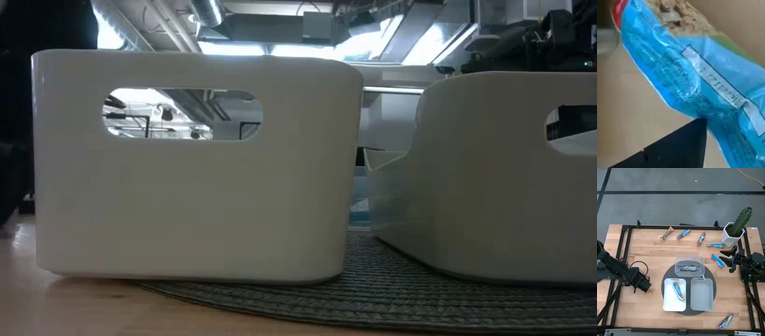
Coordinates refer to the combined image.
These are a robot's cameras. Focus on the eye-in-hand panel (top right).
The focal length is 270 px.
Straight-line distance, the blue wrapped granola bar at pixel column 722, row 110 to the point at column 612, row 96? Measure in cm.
7.3 cm
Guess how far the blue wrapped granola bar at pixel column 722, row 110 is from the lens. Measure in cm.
9.3 cm
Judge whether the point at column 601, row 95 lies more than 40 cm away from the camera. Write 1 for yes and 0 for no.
0
